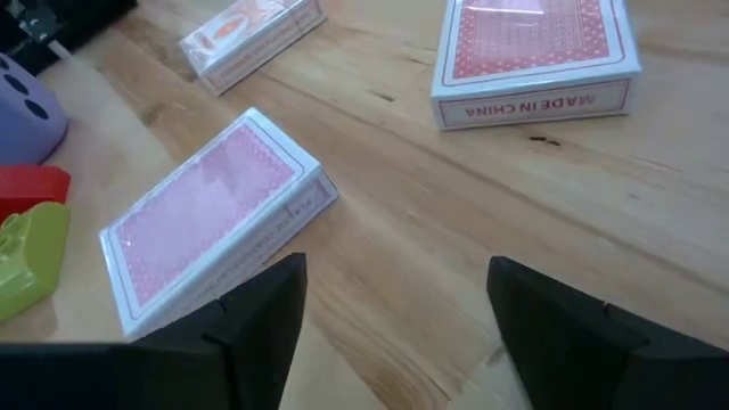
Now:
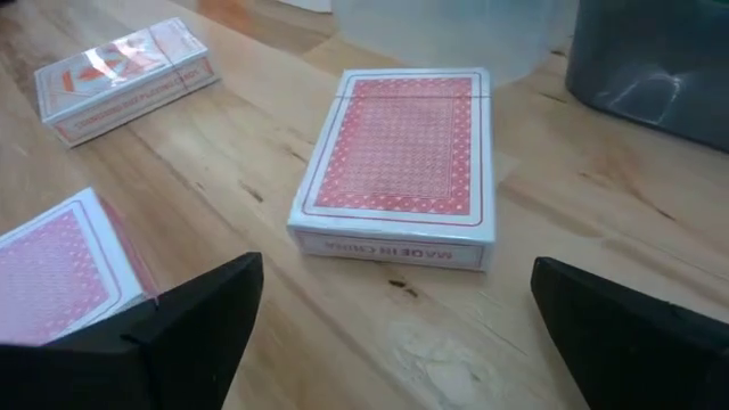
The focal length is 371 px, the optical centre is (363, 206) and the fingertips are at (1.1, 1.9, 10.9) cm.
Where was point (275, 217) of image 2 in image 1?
[409, 109]
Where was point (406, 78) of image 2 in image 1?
out of view
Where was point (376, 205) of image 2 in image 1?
[512, 67]
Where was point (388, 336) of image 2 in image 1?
[537, 178]
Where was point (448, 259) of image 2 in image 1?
[589, 104]
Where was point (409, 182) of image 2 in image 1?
[541, 42]
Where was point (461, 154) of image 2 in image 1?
[590, 11]
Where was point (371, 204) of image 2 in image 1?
[507, 67]
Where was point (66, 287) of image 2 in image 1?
[260, 172]
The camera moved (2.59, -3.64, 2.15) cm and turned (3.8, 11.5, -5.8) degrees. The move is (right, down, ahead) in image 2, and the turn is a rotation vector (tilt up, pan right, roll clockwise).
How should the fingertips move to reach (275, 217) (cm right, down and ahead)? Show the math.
In image 1: (409, 109)
Lens distortion: small
With the camera's turn undone = (409, 109) rotated by (-3.8, -11.5, 5.8) degrees = (342, 137)
Shift in y = 137 - 217 = -80 px
Pixels from centre = 137 - 206 = -69 px
Depth = (focal length * move down - pixels from centre * move ahead) / shift = (371 * (-3.64) - (-69) * 2.15) / (-80) = (-1350.44 - (-148.35)) / (-80) = -1202.09 / (-80) = 15.0 cm
Right of the camera = (x - centre x) * depth / focal length = (275 - 363) * 15.0 / 371 = -3.6 cm
Down from the camera = (y - centre y) * depth / focal length = (217 - 206) * 15.0 / 371 = 0.4 cm
Offset = (right, down, depth) - fingertips = (-3.6, 0.4, 15.0) - (1.1, 1.9, 10.9) = (-4.7, -1.5, 4.1) cm
Between the fingers? no
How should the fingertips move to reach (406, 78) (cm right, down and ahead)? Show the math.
In image 1: out of view, so can't triangulate
Depth by eye: about 16.6 cm
Right of the camera = (x - centre x) * depth / focal length = (406 - 363) * 16.6 / 371 = 1.9 cm
Down from the camera = (y - centre y) * depth / focal length = (78 - 206) * 16.6 / 371 = -5.7 cm
Offset = (right, down, depth) - fingertips = (1.9, -5.7, 16.6) - (1.1, 1.9, 10.9) = (0.8, -7.6, 5.7) cm
Between the fingers? no
